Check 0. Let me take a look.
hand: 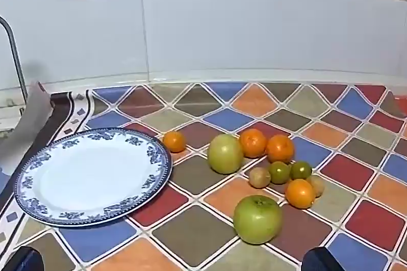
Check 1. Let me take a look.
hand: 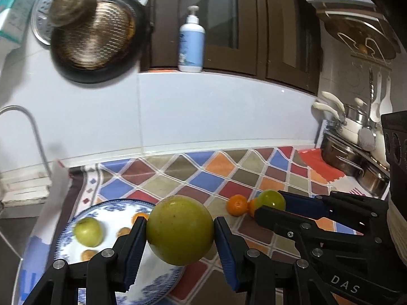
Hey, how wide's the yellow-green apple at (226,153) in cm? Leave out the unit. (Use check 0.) 4.6
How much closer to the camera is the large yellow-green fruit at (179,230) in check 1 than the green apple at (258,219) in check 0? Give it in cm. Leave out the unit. 19.1
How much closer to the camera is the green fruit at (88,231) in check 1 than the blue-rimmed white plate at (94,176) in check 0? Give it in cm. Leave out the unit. 19.3
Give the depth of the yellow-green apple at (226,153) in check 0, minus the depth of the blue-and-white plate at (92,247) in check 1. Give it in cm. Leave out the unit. 15.9
